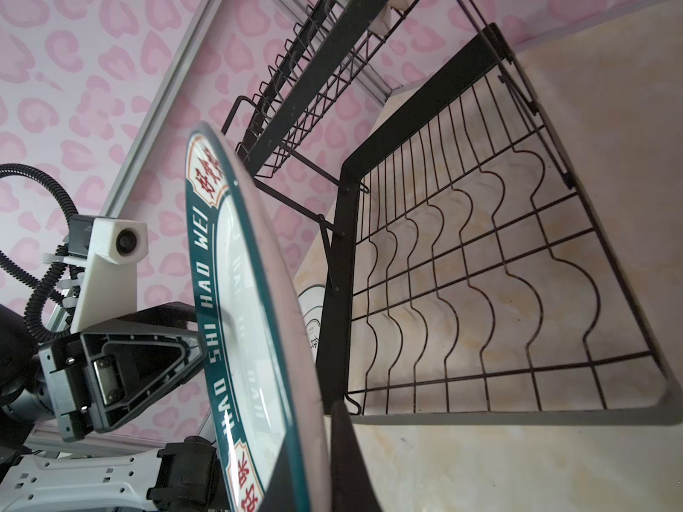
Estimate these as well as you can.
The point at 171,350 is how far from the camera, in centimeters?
The camera is 20.1 centimeters from the point at 171,350.
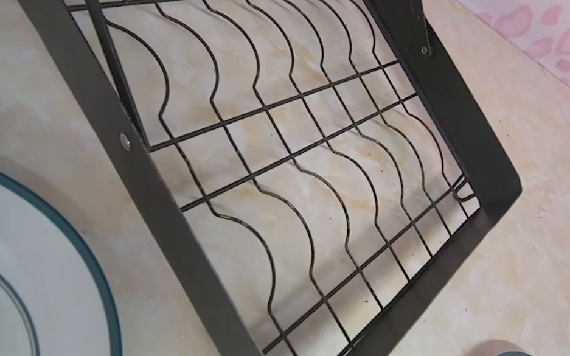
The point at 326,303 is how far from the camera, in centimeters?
The camera is 26.8 centimeters from the point at 326,303.
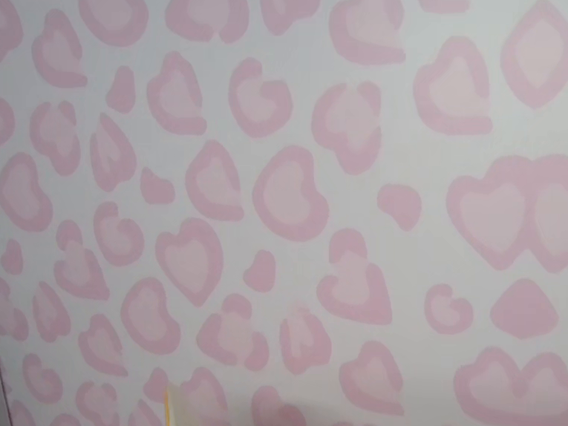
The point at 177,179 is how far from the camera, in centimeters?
The camera is 49.1 centimeters from the point at 177,179.
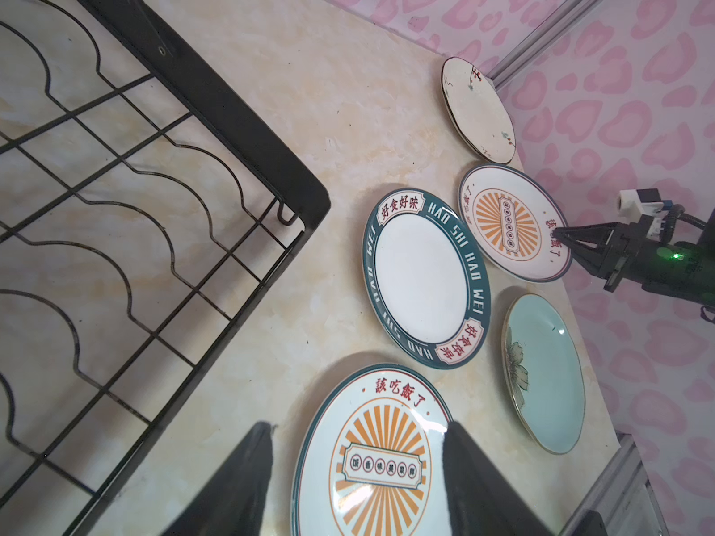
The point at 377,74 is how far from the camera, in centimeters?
The camera is 43.1 centimeters from the point at 377,74.
